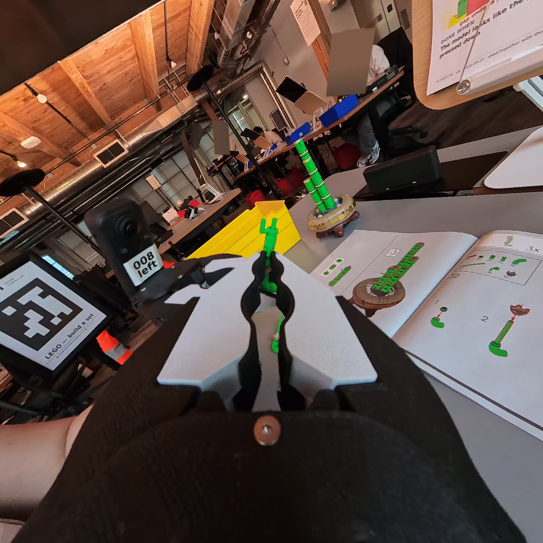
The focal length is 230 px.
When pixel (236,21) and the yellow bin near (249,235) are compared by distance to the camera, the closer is the yellow bin near (249,235).
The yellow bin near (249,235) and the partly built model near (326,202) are 0.17m apart.
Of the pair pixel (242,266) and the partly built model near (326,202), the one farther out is the partly built model near (326,202).
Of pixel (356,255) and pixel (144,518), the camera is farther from pixel (356,255).
